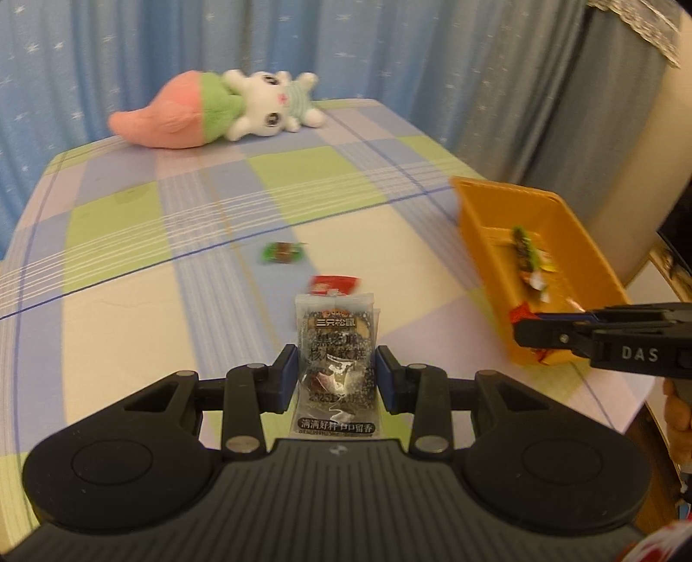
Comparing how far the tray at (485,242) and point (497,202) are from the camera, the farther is point (497,202).
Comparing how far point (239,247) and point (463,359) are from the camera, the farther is point (239,247).
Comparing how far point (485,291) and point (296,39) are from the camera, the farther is point (296,39).
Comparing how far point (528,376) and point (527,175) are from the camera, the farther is point (527,175).
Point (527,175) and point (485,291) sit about 120.7 cm from each other.
